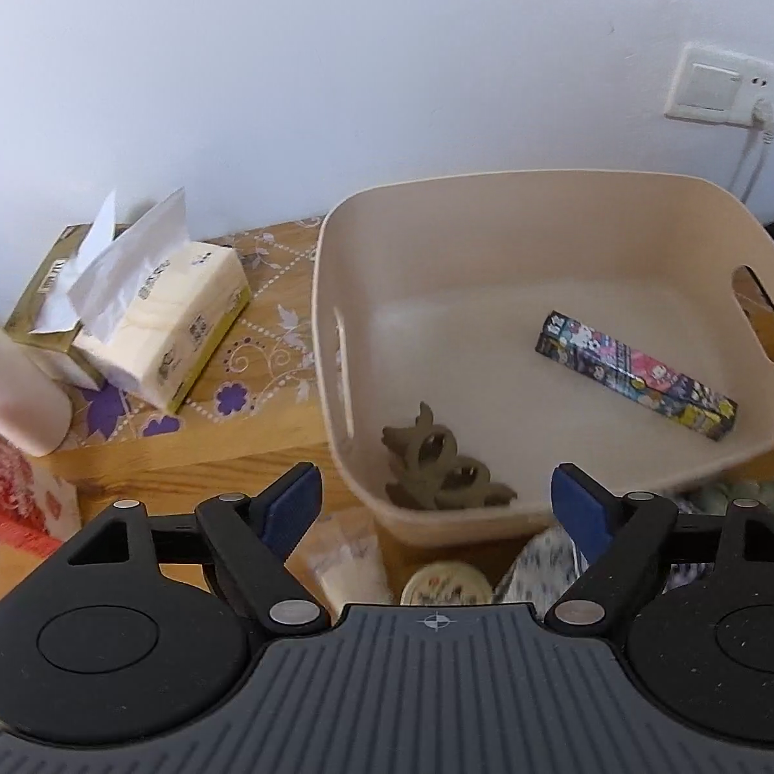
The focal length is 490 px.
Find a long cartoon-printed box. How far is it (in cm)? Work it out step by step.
Pixel: (634, 383)
Edge pixels: (627, 398), (648, 355)
Apparent size = sqrt((648 - 627)**2 + (398 - 355)**2) = 48 px
True size ~ 3.4 cm
Distance from the camera = focal length * true size / apparent size = 490 * 3.4 / 48 = 34.7 cm
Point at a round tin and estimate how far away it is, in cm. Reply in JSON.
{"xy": [446, 583], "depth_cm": 25.0}
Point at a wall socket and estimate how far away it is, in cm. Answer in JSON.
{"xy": [721, 88], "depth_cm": 38.4}
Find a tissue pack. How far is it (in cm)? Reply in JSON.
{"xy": [161, 321], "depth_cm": 28.8}
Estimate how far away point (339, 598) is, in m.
0.240
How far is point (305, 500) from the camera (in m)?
0.122
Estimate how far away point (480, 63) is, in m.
0.344
